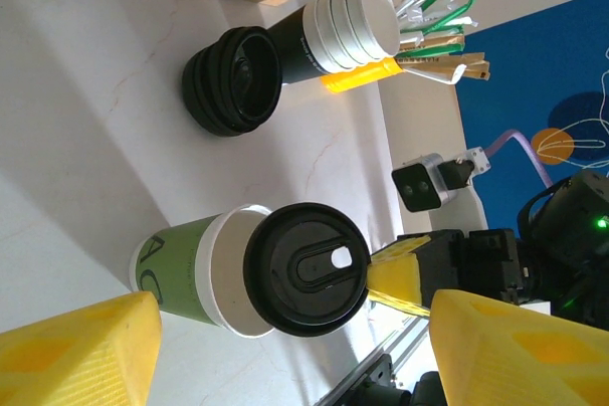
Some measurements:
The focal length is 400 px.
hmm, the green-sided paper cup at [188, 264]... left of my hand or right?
Left.
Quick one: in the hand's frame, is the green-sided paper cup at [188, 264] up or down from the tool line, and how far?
95mm down.
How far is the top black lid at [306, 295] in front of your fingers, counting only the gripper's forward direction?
124mm.
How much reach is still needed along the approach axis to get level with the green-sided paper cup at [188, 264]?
130mm.
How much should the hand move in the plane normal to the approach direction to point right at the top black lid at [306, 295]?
9mm right; 115mm down.
